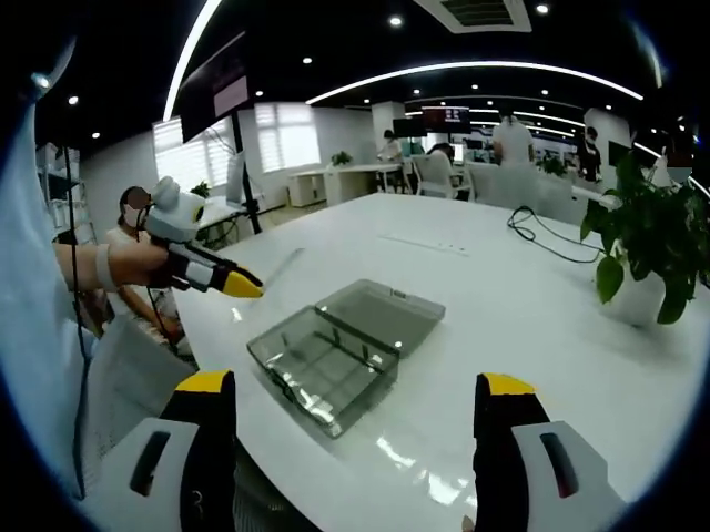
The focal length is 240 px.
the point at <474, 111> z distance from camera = 14.4ft
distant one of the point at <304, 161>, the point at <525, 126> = The point at <304, 161>
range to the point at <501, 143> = 5.4ft
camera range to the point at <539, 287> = 1.2ft
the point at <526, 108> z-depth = 11.2ft
